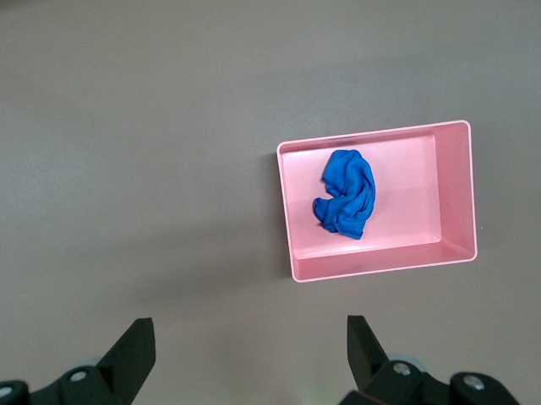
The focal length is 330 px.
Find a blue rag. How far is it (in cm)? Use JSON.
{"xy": [346, 192], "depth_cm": 61.3}
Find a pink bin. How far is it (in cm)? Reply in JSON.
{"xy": [372, 266], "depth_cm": 58.7}
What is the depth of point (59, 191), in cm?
63.5
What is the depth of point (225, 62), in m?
0.607
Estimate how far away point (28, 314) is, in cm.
66.5
